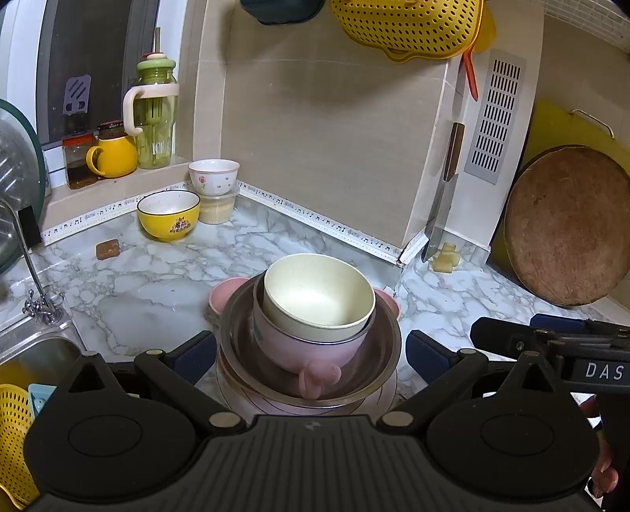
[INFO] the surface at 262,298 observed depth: 29.4 cm
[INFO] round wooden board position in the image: 563,226
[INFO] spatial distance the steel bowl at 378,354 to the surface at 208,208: 48.4 cm
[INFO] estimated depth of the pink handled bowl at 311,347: 25.4 cm
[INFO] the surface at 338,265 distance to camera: 33.7 cm
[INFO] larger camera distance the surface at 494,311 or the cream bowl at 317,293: the surface at 494,311
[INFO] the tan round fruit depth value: not in view
